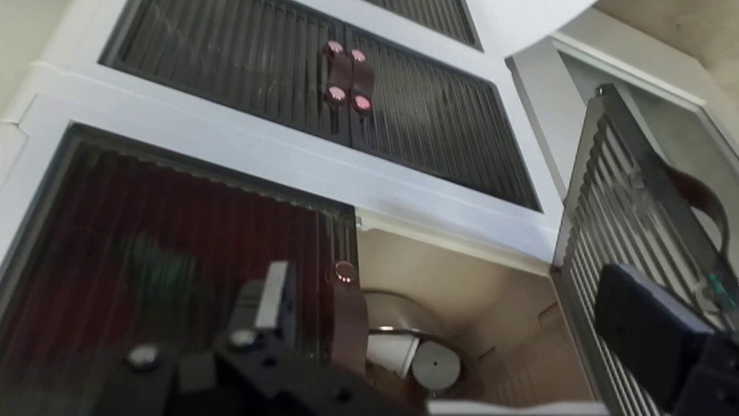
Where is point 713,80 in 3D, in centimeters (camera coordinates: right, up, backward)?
(121.3, 44.9, -203.6)

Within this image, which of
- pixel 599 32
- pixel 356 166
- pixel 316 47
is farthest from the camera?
pixel 599 32

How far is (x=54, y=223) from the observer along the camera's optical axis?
0.942 ft

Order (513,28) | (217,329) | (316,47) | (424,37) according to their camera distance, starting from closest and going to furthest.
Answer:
(217,329) < (316,47) < (424,37) < (513,28)

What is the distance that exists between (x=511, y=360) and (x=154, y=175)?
383 millimetres

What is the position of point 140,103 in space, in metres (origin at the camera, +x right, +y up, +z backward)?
(-0.155, 0.071, -0.367)

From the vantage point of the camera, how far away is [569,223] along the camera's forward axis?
16.79 inches

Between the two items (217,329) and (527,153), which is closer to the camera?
(217,329)

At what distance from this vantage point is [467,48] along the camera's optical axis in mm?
686

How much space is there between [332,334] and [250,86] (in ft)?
0.736

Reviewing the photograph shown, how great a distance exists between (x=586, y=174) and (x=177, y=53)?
313 millimetres

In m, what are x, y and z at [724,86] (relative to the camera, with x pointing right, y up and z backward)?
(1.269, 0.433, -2.064)

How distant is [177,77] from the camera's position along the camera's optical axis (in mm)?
406

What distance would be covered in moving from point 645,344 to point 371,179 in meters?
0.309

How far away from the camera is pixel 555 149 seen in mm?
1047

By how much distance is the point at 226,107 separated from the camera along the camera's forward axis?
1.351ft

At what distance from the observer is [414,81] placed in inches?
22.75

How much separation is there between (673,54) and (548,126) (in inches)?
42.06

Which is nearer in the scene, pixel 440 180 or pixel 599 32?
pixel 440 180

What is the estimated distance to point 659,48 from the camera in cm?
186.1

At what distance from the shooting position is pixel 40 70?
1.101 feet

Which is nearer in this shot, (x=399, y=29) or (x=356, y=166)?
(x=356, y=166)

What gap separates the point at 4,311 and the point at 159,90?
0.190 m
